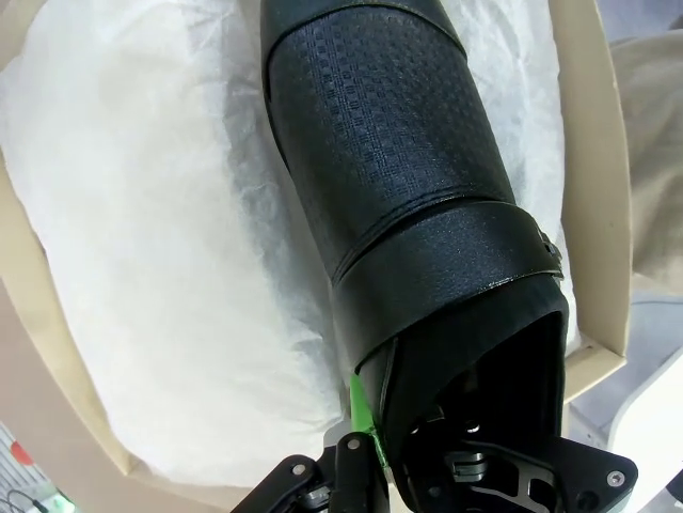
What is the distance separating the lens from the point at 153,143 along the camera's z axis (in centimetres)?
15.0

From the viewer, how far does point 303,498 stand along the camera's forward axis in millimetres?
94

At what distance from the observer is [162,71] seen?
5.25 inches

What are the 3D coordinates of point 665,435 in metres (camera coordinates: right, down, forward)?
(0.577, 0.288, 0.490)

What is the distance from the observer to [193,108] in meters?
0.14

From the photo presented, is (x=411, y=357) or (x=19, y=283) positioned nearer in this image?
(x=411, y=357)

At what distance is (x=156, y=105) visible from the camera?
5.58 inches

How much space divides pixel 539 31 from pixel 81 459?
54.7cm

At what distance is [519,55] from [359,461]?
205 mm

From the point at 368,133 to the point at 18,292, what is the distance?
27.0 cm

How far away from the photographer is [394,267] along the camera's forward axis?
0.10m

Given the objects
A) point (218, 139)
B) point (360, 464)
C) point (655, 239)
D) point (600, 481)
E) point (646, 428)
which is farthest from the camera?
point (646, 428)

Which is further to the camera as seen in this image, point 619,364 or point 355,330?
point 619,364

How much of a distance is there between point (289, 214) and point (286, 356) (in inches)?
2.66

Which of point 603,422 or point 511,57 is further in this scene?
point 603,422

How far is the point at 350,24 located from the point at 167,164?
0.10 metres

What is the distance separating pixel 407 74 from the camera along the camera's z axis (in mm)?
101

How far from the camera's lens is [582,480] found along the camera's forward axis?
0.07 metres

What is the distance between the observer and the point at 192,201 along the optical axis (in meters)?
0.16

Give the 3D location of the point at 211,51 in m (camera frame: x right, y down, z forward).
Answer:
(-0.055, -0.089, 0.128)

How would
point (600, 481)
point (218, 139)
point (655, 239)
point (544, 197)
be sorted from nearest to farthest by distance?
point (600, 481) < point (218, 139) < point (544, 197) < point (655, 239)

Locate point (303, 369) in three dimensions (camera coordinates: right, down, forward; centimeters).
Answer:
(-2.2, 4.4, 17.9)

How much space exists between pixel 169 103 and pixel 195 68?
2.0 centimetres
